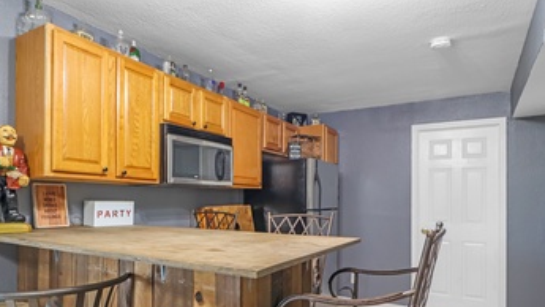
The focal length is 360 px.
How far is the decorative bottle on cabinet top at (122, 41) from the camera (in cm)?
235.7
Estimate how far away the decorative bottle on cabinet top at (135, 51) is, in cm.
237.8
